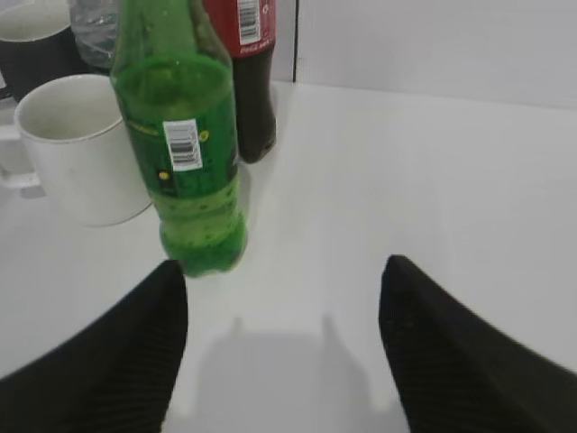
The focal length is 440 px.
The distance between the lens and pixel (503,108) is 432 mm.
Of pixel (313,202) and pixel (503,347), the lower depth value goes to pixel (503,347).
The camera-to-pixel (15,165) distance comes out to 338 mm.
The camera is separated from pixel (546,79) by 433 mm.
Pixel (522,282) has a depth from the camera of 296 mm.
